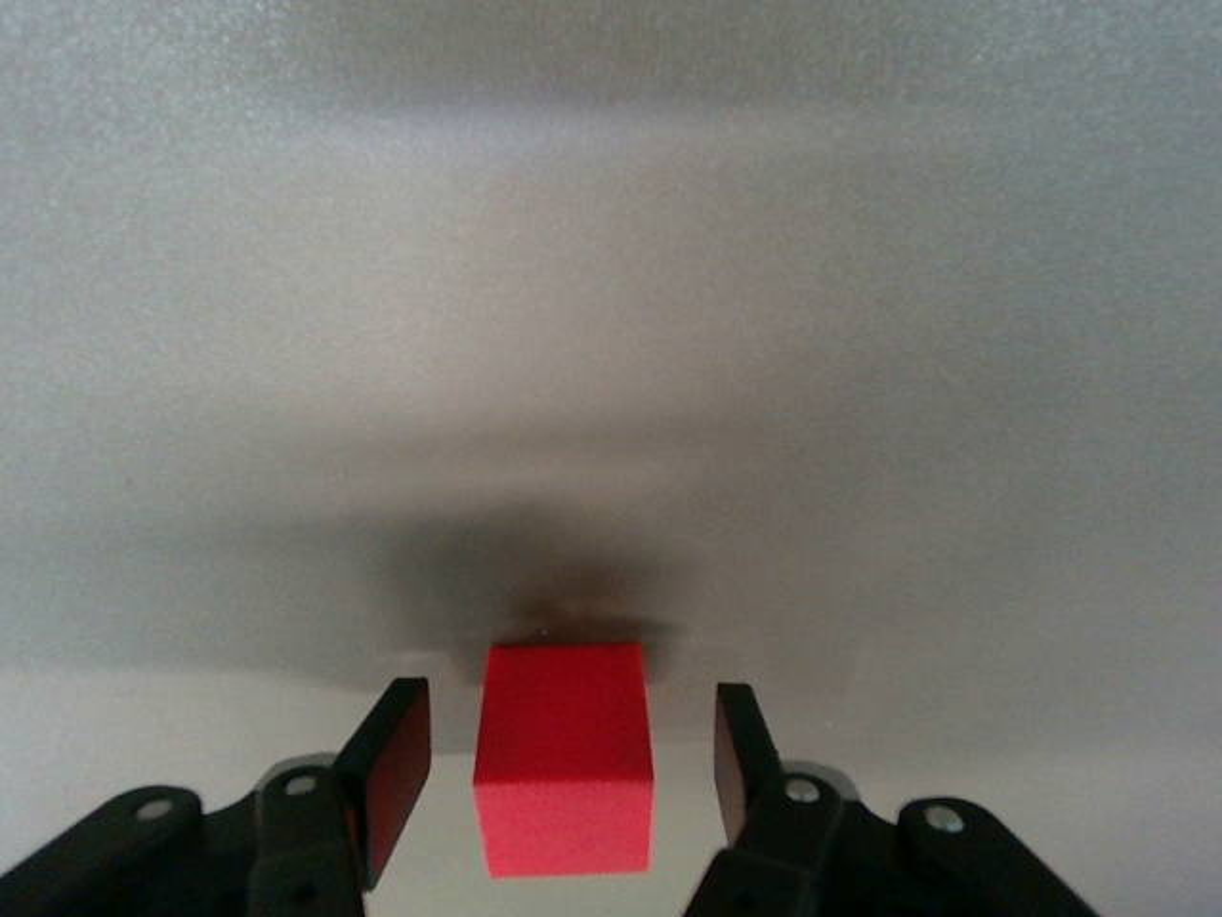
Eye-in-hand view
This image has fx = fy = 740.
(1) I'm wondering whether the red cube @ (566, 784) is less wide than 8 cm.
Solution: yes
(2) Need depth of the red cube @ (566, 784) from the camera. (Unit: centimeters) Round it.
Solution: 14
